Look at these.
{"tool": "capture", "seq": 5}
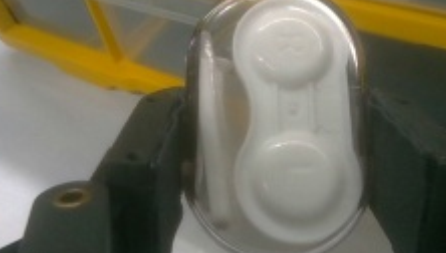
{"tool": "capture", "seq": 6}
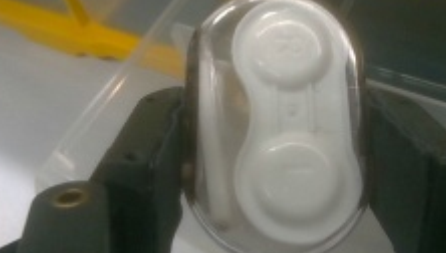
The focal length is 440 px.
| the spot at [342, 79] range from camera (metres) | 0.08 |
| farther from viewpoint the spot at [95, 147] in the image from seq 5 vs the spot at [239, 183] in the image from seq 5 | spot at [95, 147] in the image from seq 5 |
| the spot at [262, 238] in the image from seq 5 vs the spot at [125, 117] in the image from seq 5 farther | spot at [125, 117] in the image from seq 5 |
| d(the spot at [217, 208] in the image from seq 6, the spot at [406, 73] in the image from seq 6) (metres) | 0.16 |
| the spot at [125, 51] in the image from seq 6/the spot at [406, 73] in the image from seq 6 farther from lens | spot at [125, 51] in the image from seq 6 |
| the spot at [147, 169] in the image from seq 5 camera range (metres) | 0.07 |
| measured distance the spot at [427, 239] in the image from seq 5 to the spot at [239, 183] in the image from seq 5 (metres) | 0.03 |
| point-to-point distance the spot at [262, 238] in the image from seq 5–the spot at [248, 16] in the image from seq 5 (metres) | 0.04 |
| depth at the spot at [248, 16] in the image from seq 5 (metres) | 0.08 |
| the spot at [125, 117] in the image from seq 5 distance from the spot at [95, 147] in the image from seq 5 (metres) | 0.03 |
